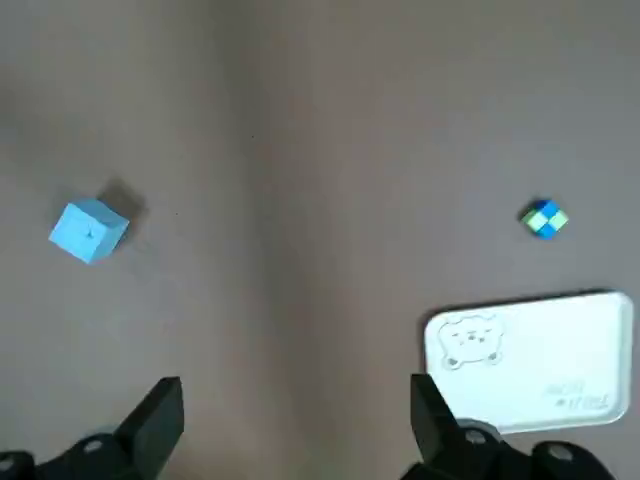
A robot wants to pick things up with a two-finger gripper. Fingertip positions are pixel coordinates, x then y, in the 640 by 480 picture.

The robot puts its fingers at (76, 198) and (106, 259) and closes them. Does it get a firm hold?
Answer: Yes

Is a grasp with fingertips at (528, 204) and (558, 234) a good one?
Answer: Yes

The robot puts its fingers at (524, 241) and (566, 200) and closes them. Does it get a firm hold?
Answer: Yes

